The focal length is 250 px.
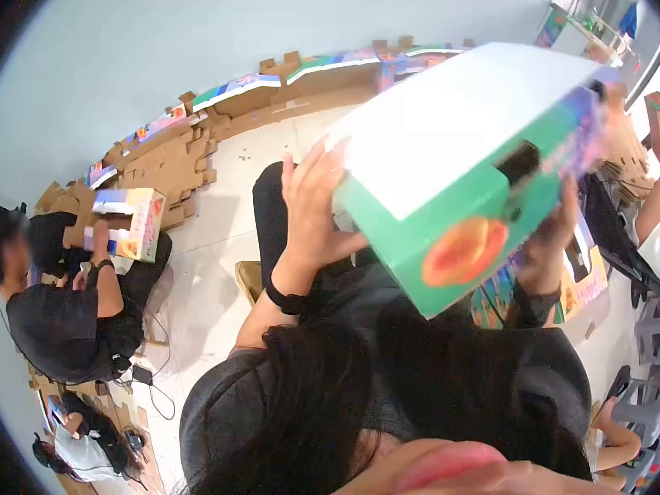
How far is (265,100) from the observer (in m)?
1.252

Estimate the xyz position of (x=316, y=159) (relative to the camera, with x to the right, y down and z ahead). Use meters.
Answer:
(-0.013, -0.081, 0.224)

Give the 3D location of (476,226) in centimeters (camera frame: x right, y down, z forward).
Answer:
(8.9, -1.3, 13.6)

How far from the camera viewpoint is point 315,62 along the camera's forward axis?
104.2 cm

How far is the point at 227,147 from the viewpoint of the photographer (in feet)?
4.105

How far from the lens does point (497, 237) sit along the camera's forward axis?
6.02 inches

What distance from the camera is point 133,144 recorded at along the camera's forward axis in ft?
3.843

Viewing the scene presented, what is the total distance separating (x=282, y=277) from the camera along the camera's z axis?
313mm

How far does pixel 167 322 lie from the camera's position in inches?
36.83

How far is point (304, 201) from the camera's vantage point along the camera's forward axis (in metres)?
0.234

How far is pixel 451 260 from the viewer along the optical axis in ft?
0.480

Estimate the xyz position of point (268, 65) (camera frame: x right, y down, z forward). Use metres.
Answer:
(-0.341, -0.957, 1.056)
